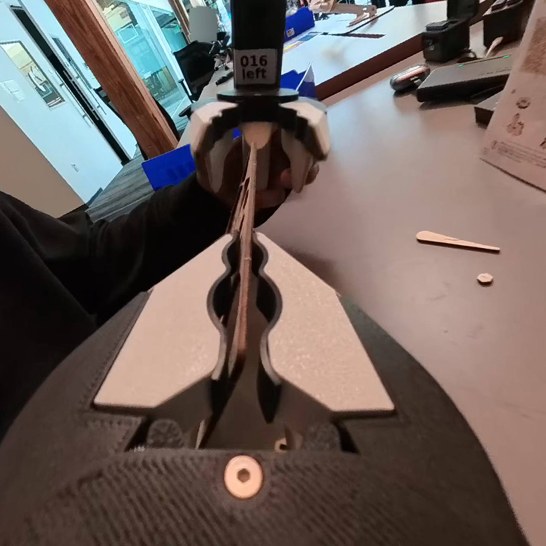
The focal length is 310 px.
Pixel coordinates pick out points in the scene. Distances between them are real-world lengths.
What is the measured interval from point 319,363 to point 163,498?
0.041 metres

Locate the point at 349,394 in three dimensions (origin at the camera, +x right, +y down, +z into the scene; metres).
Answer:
(0.016, 0.026, 0.069)

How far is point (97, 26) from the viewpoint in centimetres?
141.7

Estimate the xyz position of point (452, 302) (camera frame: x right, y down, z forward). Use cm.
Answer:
(12.5, 2.0, 23.3)

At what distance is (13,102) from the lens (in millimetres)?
3217

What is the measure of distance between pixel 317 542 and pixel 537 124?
34.7 cm

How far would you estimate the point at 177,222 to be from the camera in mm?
345

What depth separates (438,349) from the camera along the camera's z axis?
21.3 centimetres

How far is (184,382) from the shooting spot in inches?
2.68

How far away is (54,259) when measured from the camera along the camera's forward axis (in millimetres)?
348

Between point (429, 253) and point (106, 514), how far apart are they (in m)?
0.279

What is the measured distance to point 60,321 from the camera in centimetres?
31.4

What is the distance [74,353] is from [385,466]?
0.231 feet

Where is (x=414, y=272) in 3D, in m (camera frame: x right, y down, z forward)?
(0.113, -0.001, 0.264)

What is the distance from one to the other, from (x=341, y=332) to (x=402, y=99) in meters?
0.571

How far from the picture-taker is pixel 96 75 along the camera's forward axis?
5.096ft

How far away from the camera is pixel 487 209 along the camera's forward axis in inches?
11.14

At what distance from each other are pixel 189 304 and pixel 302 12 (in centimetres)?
214.4
